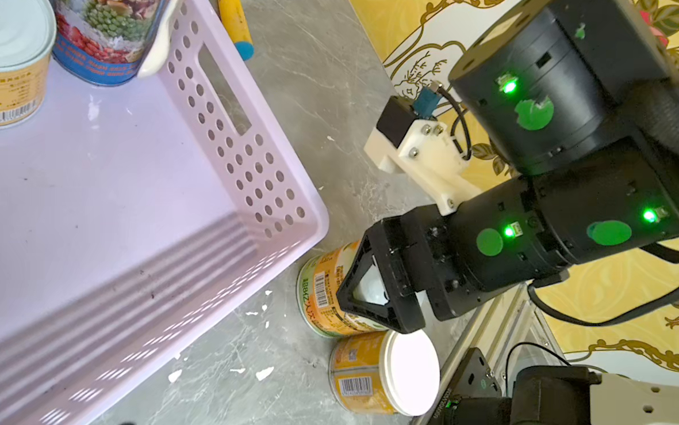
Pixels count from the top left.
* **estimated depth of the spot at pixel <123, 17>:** 9.5 inches
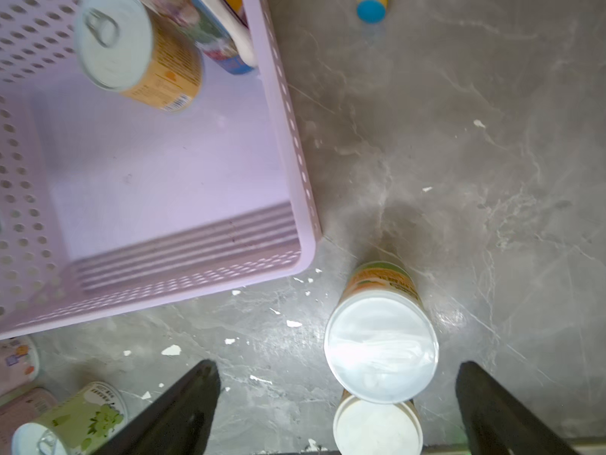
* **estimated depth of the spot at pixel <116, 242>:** 13.2 inches
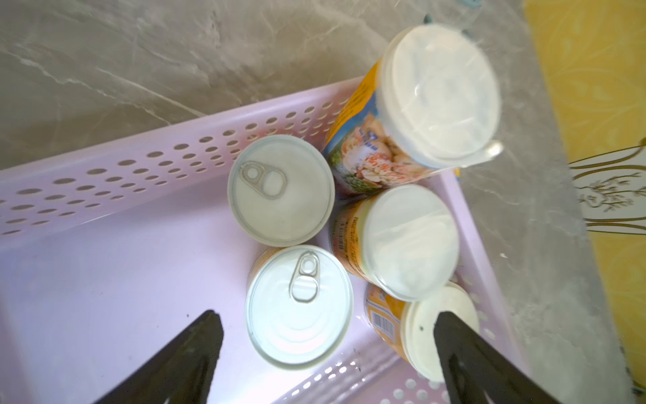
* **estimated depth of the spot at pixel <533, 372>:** 11.1 inches
